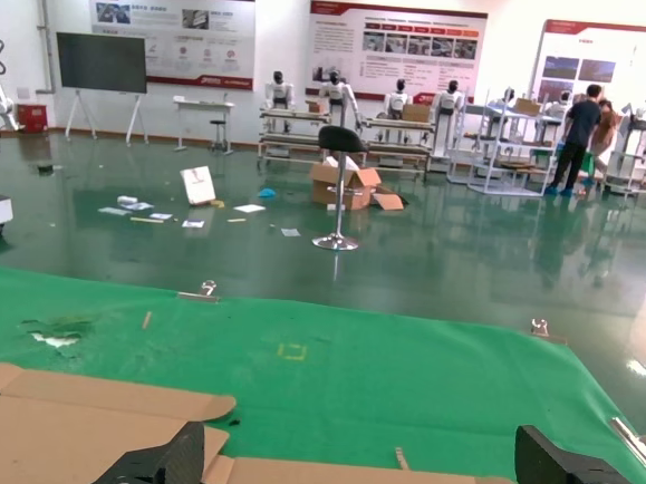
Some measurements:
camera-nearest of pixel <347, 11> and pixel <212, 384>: Pixel <212, 384>
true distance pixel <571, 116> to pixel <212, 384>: 4.12 meters
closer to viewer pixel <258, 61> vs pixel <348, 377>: Pixel <348, 377>
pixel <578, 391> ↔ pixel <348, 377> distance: 0.31 meters
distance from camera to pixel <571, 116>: 3.72 meters
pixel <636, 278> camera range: 2.49 meters
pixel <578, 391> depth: 0.57 meters
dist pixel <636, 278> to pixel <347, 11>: 3.21 meters
